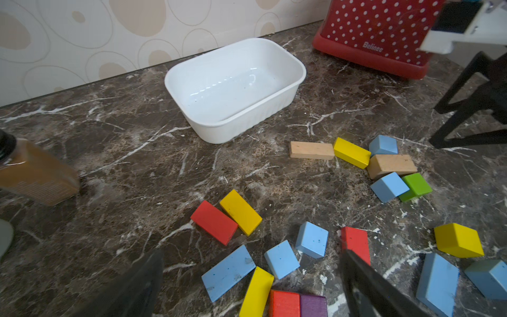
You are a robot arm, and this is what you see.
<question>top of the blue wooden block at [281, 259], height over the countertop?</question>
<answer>3.1 cm</answer>
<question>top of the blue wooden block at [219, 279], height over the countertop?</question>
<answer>1.6 cm</answer>
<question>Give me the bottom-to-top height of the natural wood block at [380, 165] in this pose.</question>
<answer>3.0 cm</answer>
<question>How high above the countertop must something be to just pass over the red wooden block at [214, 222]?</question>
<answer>1.6 cm</answer>
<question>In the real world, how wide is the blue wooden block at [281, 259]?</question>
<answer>3.2 cm</answer>
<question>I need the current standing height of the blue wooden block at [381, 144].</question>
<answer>3.1 cm</answer>
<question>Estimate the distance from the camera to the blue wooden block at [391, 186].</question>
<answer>26.4 cm</answer>
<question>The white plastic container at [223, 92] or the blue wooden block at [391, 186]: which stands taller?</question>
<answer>The white plastic container</answer>
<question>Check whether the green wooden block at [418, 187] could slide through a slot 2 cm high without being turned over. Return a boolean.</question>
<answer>False</answer>
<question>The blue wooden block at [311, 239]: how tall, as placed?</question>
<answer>3.0 cm</answer>
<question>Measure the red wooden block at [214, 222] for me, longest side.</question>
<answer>6.0 cm</answer>
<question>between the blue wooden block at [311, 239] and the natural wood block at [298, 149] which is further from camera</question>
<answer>The natural wood block</answer>
